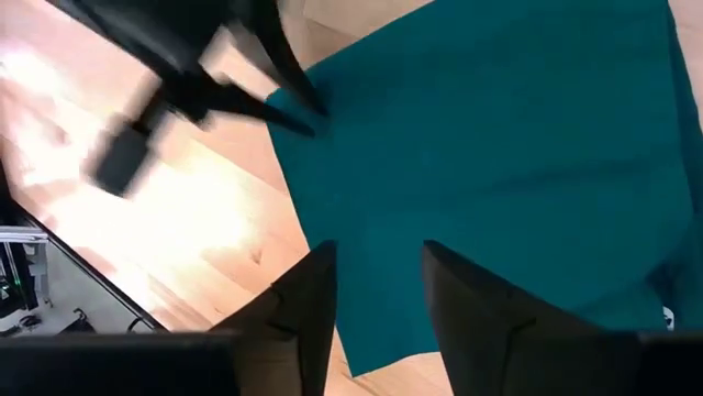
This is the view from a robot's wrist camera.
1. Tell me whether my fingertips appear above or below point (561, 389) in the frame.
above
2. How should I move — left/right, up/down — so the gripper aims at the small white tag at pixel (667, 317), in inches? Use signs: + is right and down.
[+6.7, +3.1]
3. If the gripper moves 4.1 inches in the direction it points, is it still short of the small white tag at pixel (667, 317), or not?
no
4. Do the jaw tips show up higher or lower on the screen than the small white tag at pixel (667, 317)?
higher
